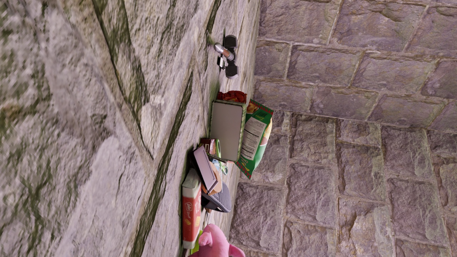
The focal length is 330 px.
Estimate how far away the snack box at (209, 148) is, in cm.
104.4
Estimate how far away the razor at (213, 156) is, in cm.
96.2
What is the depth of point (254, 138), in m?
1.148
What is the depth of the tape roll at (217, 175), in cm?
93.2
